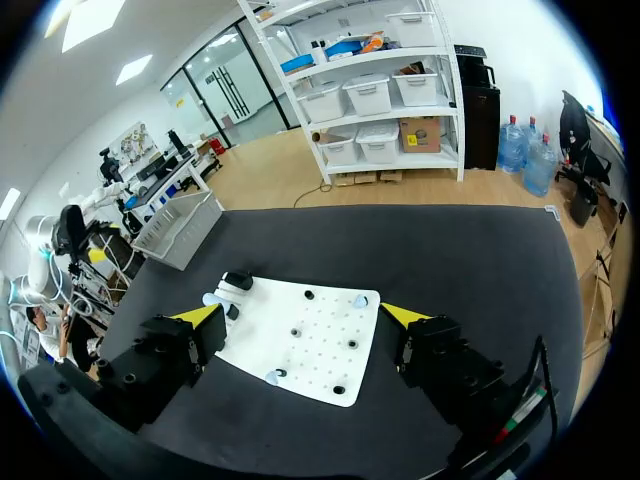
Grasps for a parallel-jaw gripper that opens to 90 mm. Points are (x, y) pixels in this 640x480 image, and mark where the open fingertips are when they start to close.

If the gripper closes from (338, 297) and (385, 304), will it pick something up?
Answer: Yes

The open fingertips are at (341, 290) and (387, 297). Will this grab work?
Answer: No

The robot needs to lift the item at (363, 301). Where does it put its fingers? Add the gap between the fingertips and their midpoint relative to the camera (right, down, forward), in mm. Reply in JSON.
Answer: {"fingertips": [[358, 321], [363, 283]], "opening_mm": 56, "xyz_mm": [71, 90, 264]}

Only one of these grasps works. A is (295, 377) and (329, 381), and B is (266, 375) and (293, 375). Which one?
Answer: B

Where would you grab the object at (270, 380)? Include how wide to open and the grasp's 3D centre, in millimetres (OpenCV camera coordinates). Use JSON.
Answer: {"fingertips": [[259, 374], [301, 379]], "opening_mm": 61, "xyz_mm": [-35, 183, 223]}

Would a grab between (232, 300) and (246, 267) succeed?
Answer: Yes

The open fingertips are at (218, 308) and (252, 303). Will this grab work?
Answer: No

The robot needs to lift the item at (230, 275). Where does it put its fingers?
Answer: [[225, 286], [261, 280]]

